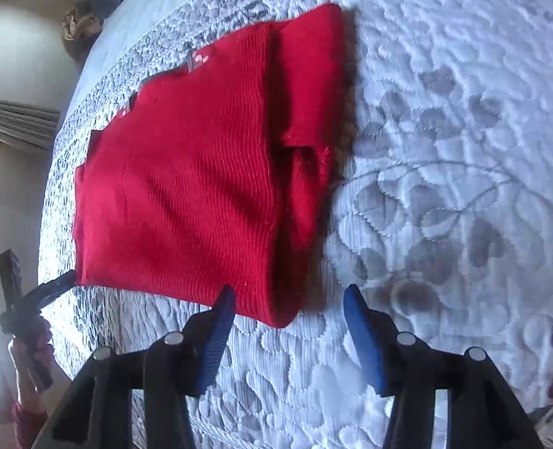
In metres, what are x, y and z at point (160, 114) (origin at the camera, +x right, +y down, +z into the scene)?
(-0.133, -0.126, 0.250)

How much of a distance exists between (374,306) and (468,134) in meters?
0.11

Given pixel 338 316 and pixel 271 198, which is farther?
pixel 271 198

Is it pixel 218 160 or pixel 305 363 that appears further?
pixel 218 160

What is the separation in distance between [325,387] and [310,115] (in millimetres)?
170

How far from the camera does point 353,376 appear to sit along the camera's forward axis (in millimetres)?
119

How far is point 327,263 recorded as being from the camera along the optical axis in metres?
0.14

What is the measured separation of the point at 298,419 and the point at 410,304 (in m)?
0.10

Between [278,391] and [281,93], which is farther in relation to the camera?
[281,93]

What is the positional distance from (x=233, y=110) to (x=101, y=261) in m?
0.24

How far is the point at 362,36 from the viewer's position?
148mm

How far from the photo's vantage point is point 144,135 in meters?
0.26

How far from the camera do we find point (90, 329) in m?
0.30

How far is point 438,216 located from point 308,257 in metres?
0.08

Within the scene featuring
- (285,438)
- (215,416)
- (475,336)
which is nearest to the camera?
(475,336)

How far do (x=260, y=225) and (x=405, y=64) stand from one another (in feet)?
0.47

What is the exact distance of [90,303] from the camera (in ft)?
1.00

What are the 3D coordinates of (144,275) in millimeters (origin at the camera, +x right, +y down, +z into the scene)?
(-121, 46, 209)

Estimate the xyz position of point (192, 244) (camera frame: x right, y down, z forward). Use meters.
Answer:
(-0.064, 0.015, 0.186)

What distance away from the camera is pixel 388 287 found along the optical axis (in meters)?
0.12

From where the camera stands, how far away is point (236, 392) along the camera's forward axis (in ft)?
0.52

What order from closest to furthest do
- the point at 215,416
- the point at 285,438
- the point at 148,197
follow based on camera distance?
the point at 285,438 → the point at 215,416 → the point at 148,197

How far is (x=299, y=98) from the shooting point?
0.16 metres
